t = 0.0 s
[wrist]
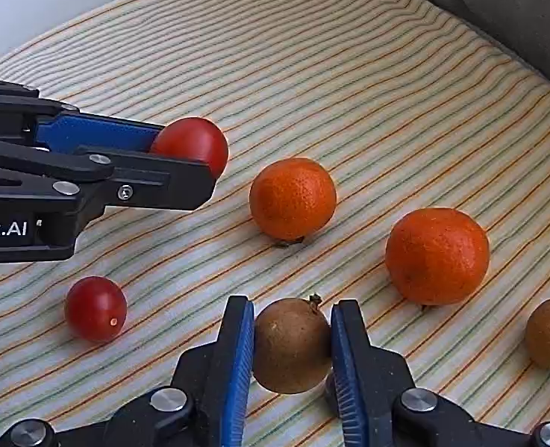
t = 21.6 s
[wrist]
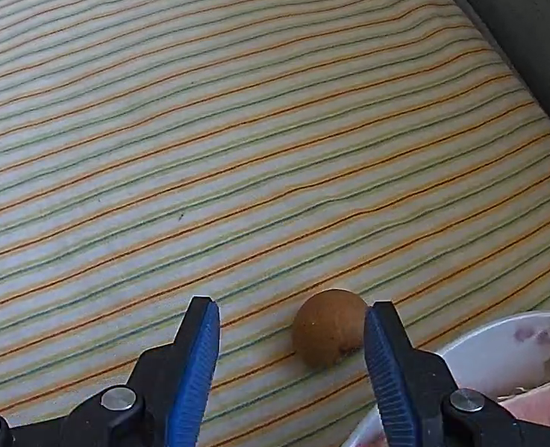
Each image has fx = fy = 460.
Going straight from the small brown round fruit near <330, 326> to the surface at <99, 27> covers 6.9 in.
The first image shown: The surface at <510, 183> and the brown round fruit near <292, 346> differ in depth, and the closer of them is the brown round fruit near <292, 346>.
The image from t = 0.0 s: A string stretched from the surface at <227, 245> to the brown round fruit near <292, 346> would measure 3.4 in.
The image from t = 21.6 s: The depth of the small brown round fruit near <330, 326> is 5.5 in.
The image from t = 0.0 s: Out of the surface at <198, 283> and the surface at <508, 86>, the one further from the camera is the surface at <508, 86>.
